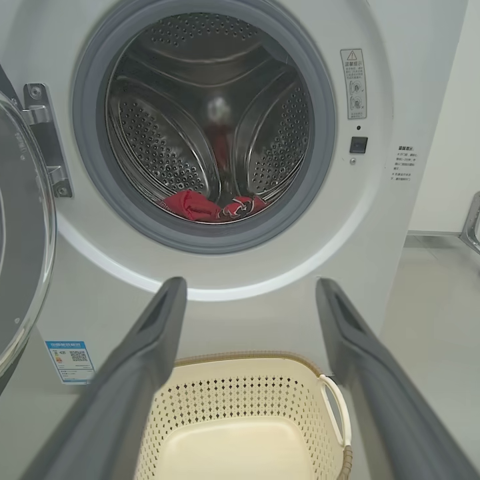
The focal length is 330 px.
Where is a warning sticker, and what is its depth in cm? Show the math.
Location: (351, 55)
Endpoints: (351, 49), (359, 119)
Size in the image = √((359 - 351)² + (119 - 49)²) = 70 px
Physical size ≈ 7.8 cm
Distance = focal length × physical size / size in the image = 330 × 7.8 / 70 = 36.8 cm
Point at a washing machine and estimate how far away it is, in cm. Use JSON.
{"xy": [95, 161], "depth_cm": 40.8}
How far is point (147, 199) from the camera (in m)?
0.486
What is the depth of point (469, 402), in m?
0.600
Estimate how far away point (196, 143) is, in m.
0.696
